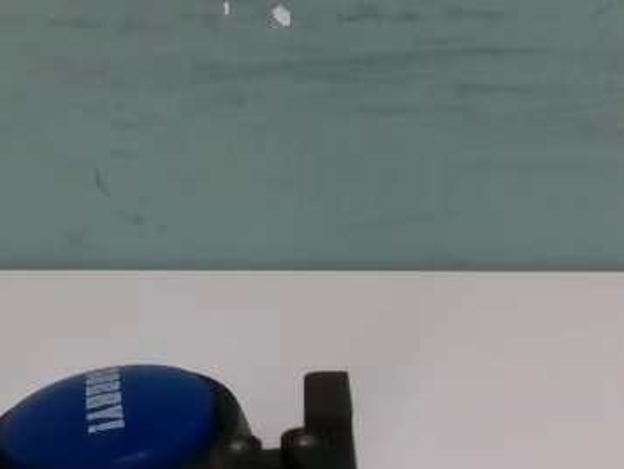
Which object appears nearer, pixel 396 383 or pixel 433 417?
pixel 433 417

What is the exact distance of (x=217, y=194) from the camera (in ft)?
1.711

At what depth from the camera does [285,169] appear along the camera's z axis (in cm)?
50.7

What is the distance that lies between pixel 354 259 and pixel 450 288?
5.7cm

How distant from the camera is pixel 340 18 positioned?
0.476m

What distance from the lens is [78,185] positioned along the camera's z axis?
541 millimetres

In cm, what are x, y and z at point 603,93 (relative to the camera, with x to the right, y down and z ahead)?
(12.4, -6.0, 45.7)

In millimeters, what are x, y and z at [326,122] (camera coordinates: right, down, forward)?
(7, -52, 494)

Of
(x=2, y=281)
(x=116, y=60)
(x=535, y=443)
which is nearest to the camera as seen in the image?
(x=535, y=443)

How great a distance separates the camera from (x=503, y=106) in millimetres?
470

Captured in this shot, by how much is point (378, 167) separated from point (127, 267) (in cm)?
14.6

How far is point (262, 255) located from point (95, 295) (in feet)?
0.274

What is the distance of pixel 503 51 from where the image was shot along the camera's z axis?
1.516 ft

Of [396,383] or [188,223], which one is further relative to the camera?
[188,223]

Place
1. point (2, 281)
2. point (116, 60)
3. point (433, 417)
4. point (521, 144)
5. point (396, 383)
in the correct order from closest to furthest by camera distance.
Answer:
point (433, 417) → point (396, 383) → point (521, 144) → point (116, 60) → point (2, 281)

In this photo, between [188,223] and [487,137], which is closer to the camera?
[487,137]

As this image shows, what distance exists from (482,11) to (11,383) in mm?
251

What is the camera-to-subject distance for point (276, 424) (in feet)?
1.230

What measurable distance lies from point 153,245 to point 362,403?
0.194 m

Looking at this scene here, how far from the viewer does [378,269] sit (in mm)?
512

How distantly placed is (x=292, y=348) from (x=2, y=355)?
0.128m

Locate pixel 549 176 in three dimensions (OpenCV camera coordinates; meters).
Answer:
(0.105, -0.026, 0.475)

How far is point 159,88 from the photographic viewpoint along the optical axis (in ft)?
1.675
